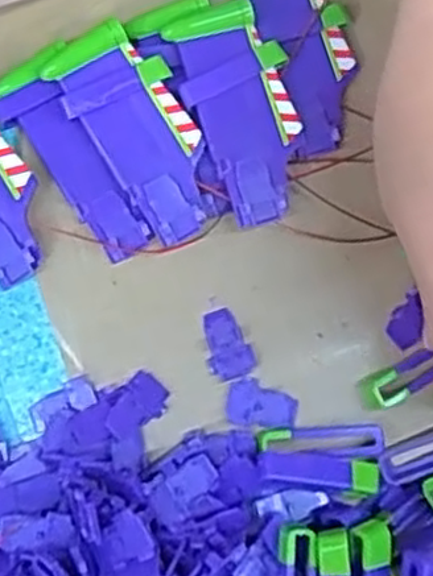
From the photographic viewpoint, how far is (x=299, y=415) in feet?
1.100

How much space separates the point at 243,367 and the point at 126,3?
0.161 m

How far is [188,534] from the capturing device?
31.8cm

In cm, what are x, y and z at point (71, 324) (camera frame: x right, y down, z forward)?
(-5.8, 1.4, 33.6)

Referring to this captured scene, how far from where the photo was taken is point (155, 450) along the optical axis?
33.3 centimetres

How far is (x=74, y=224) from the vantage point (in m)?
0.339

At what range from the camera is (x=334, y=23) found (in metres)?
0.340

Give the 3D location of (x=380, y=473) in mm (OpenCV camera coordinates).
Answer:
(60, 67, 328)

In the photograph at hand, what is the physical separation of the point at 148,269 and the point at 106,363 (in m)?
0.040

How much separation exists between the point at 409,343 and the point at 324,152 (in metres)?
0.081

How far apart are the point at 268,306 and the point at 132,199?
6.9 centimetres

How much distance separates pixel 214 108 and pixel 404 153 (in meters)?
0.087

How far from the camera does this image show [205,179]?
13.25 inches

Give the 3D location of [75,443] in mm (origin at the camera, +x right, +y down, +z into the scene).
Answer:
(-53, 57, 322)

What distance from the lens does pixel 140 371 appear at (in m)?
0.334

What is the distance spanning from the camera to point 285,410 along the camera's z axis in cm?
33.6

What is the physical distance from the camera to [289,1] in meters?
0.340

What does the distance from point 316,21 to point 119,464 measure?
193 millimetres
